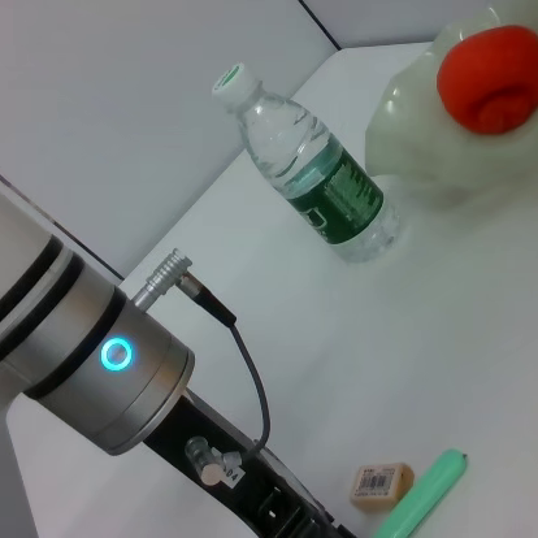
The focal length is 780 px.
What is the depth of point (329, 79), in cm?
97.8
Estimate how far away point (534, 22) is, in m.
0.636
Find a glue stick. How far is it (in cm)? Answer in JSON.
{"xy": [422, 495], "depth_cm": 41.0}
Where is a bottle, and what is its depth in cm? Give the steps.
Pixel: (315, 166)
Edges: (222, 76), (386, 248)
Span in pixels = sqrt((386 - 222)^2 + (248 - 76)^2) = 238 px
Physical span ≈ 18.2 cm
Distance from the camera = focal length * physical span / span in pixels = 780 * 18.2 / 238 = 59.6 cm
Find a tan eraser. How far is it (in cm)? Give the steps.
Pixel: (381, 484)
Edges: (352, 487), (409, 487)
Span in pixels = 409 - 352 = 57 px
Physical span ≈ 3.3 cm
Distance from the camera = focal length * physical span / span in pixels = 780 * 3.3 / 57 = 45.2 cm
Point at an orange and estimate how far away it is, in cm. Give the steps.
Pixel: (493, 72)
Edges: (480, 33), (512, 131)
Span in pixels = sqrt((512 - 480)^2 + (131 - 33)^2) = 103 px
Physical span ≈ 7.8 cm
Distance from the camera = focal length * physical span / span in pixels = 780 * 7.8 / 103 = 59.1 cm
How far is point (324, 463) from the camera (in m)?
0.493
